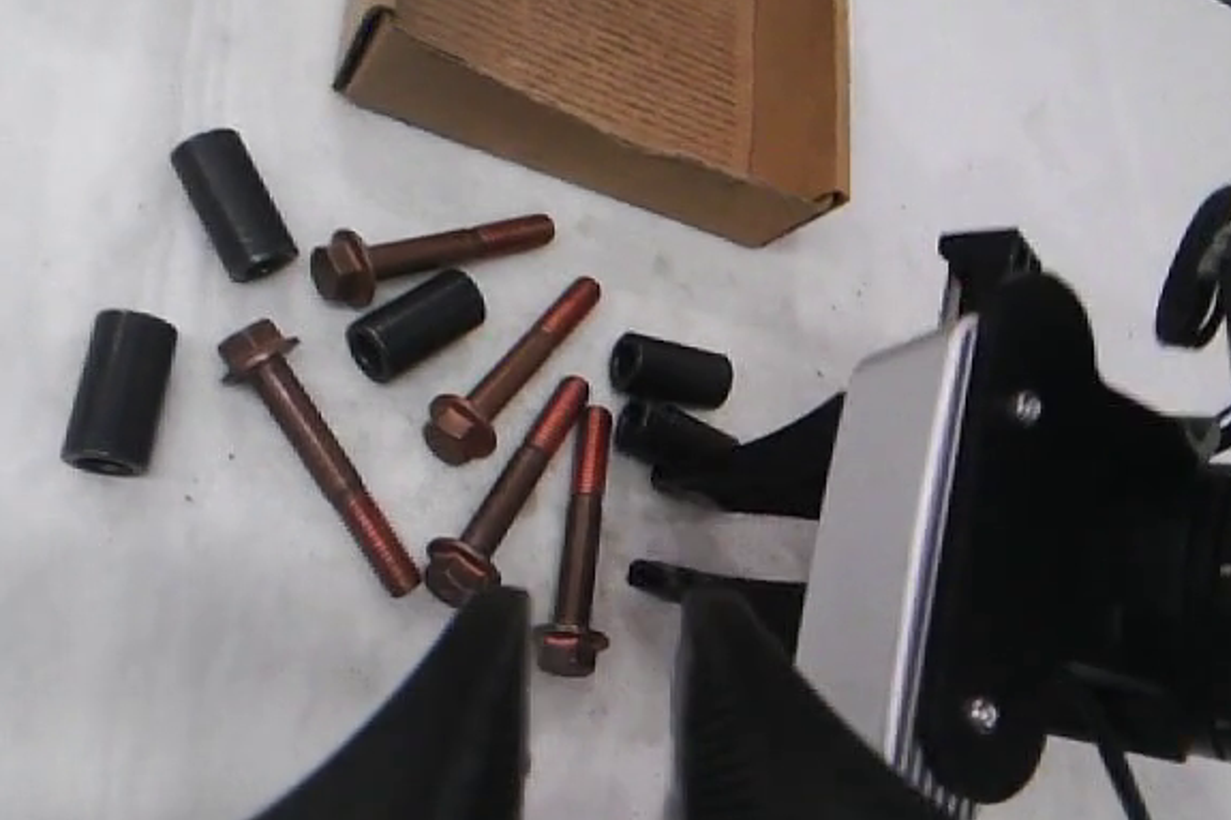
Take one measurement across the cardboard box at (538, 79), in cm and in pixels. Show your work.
Physical span ≈ 16.0 cm
Opposite edges: (337, 79), (846, 79)
Span in pixels = 846 − 337 = 509 px
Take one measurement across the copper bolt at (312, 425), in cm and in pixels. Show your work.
Physical span ≈ 6.1 cm
Opposite edges: (240, 332), (397, 535)
Span in pixels = √((397 − 240)² + (535 − 332)²) = 257 px
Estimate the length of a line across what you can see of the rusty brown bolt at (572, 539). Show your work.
Physical span ≈ 6.0 cm
Opposite edges: (569, 675), (574, 455)
Span in pixels = √((574 − 569)² + (675 − 455)²) = 220 px
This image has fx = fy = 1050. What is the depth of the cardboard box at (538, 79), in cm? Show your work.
Distance from the camera = focal length × physical span ÷ span in pixels = 1050 × 16.0 ÷ 509 = 33.0 cm
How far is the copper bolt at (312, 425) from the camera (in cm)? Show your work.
Distance from the camera = focal length × physical span ÷ span in pixels = 1050 × 6.1 ÷ 257 = 24.9 cm
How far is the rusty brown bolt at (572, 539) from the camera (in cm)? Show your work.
Distance from the camera = focal length × physical span ÷ span in pixels = 1050 × 6.0 ÷ 220 = 28.6 cm
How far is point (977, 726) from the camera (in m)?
0.156
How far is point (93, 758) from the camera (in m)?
0.218
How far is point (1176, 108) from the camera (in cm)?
52.2
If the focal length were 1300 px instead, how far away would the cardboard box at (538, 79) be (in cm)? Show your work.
Distance from the camera = focal length × physical span ÷ span in pixels = 1300 × 16.0 ÷ 509 = 40.9 cm
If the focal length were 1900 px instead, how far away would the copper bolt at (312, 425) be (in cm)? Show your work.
Distance from the camera = focal length × physical span ÷ span in pixels = 1900 × 6.1 ÷ 257 = 45.1 cm
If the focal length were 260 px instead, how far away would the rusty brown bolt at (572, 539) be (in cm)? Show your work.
Distance from the camera = focal length × physical span ÷ span in pixels = 260 × 6.0 ÷ 220 = 7.1 cm
